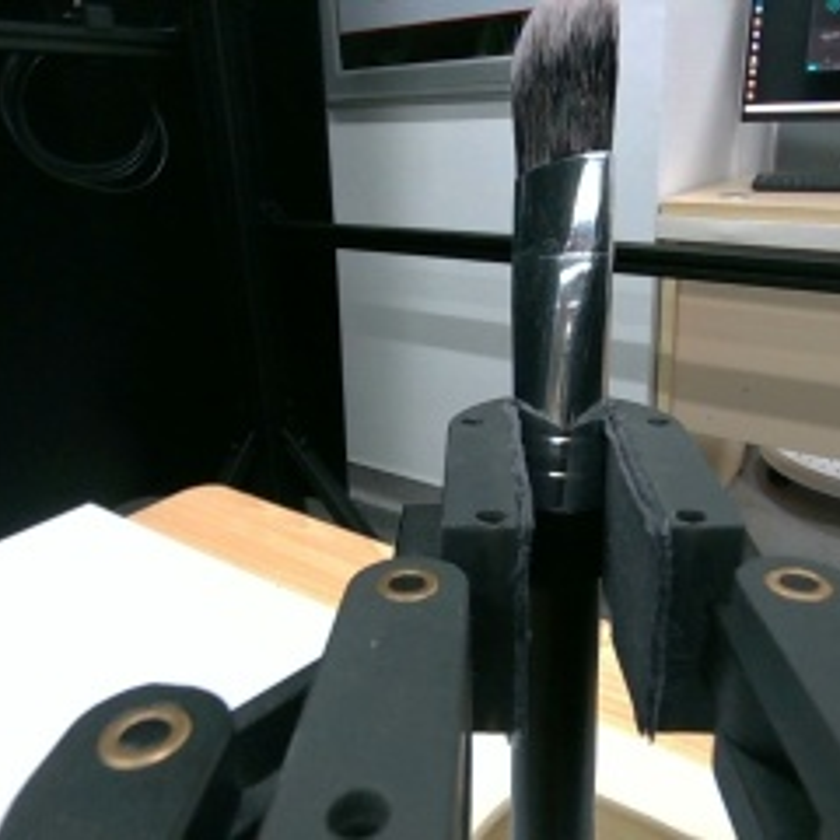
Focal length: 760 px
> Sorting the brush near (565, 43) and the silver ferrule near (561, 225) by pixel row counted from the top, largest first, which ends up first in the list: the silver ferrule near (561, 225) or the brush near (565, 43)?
the silver ferrule
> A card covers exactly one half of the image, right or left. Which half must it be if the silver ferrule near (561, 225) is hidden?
right
